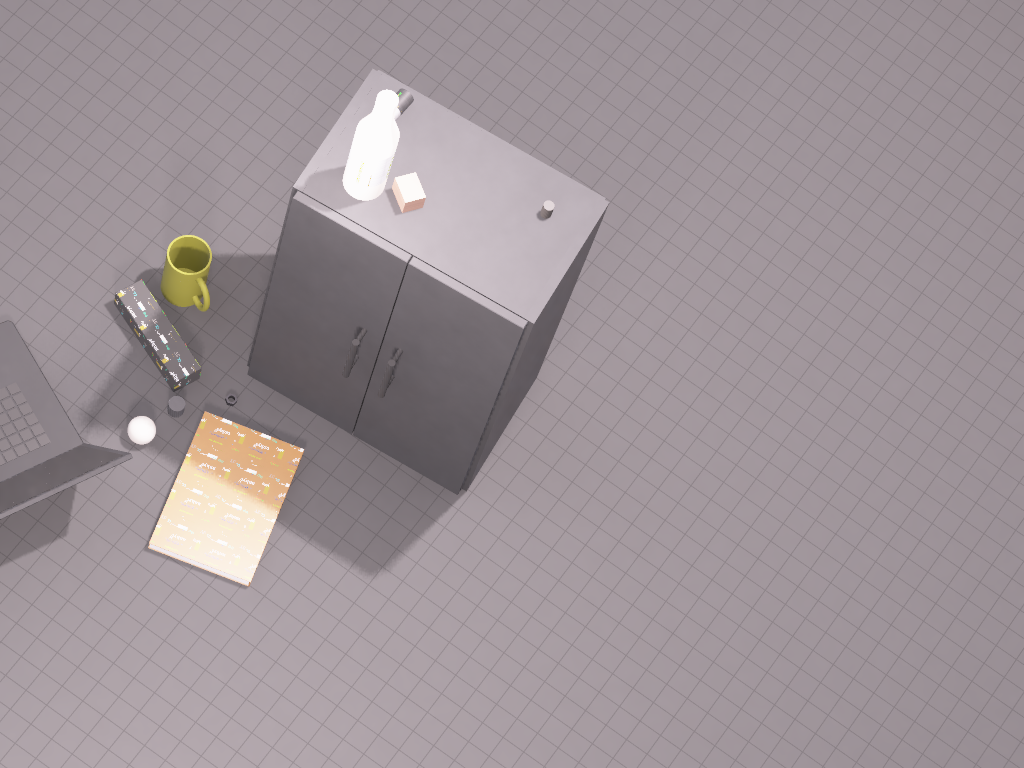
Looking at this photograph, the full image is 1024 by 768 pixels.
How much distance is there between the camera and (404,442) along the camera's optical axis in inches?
223.03

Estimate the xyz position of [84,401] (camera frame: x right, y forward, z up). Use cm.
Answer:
(-64.5, 568.0, -2.6)

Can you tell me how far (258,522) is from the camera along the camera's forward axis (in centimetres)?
562.3

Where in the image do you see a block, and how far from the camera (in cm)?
(408, 192), 524.1 cm

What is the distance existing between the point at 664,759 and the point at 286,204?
1061 mm

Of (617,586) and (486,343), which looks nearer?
(486,343)

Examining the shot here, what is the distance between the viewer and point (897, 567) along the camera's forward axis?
5.798m

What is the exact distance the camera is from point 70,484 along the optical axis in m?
5.405

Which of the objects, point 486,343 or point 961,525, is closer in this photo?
point 486,343

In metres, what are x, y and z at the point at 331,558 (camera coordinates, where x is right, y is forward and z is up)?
(-0.270, 5.639, -0.261)

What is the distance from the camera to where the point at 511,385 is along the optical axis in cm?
543.6

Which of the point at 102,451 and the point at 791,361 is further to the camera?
the point at 791,361

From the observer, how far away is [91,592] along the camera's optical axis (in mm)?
5547

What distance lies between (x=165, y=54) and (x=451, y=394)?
2.837ft

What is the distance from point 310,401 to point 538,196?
602 millimetres

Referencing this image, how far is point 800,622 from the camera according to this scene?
5729 millimetres

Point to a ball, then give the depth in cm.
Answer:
(141, 430), 563.1 cm

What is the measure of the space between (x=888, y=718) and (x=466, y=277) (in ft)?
3.329

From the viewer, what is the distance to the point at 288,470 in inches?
223.18
